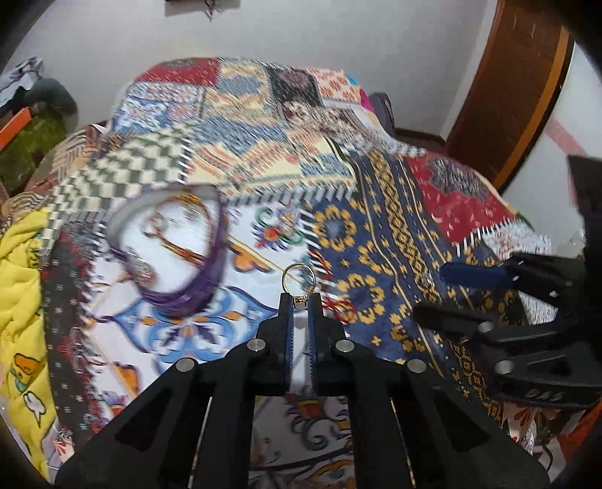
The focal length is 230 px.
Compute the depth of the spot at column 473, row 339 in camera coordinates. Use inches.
Looks like 3.5 inches.
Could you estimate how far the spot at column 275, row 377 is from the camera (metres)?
The spot at column 275, row 377 sits about 0.069 metres away.
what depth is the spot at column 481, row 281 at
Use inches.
5.0 inches, roughly.
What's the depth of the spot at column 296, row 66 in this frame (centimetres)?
Close to 111.2 centimetres.
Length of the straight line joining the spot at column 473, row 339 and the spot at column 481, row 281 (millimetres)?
Best guess: 60 millimetres.
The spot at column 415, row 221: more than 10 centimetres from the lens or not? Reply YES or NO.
YES
